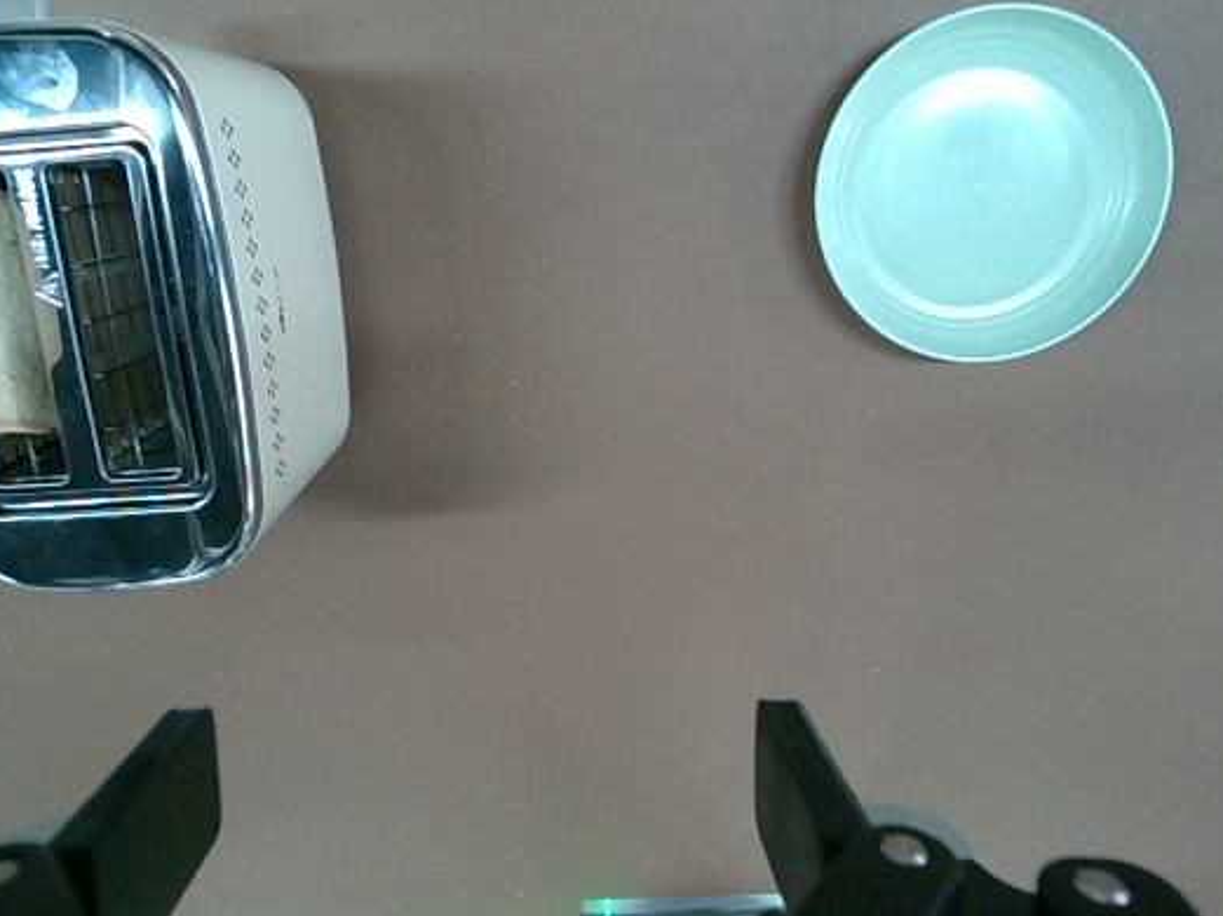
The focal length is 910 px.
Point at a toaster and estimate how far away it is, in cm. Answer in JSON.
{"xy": [158, 165], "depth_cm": 37.0}
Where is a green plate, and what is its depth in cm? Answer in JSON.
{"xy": [994, 189], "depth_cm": 53.1}
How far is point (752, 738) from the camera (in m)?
0.632
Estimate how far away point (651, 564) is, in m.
0.603
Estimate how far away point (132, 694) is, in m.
0.646
